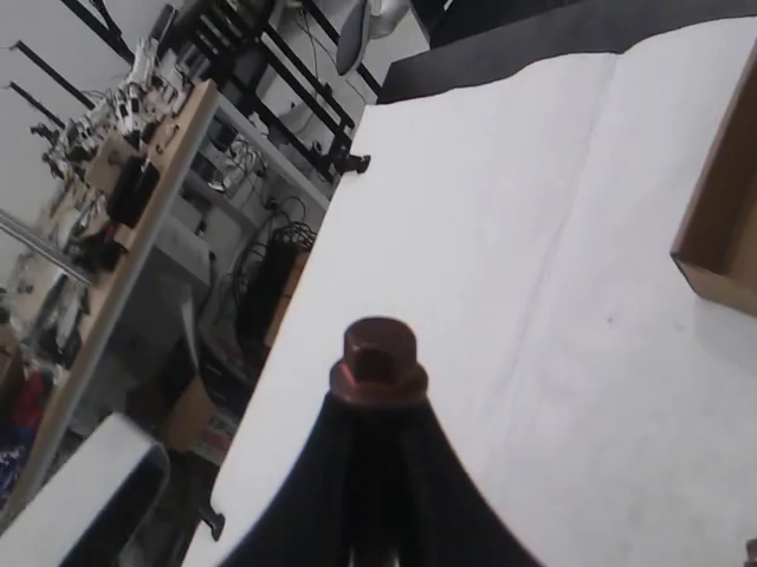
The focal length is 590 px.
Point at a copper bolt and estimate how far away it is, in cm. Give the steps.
Position in the image: (380, 372)
Endpoints: (379, 318), (379, 406)
Size in pixels = 406 − 318 = 88 px
Physical size ≈ 1.6 cm
Depth = focal length × physical size ÷ size in pixels = 590 × 1.6 ÷ 88 = 10.7 cm
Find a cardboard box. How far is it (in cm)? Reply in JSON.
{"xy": [713, 253], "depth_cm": 36.0}
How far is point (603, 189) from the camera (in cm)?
48.7
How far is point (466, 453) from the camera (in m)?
0.454
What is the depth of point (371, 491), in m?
0.106
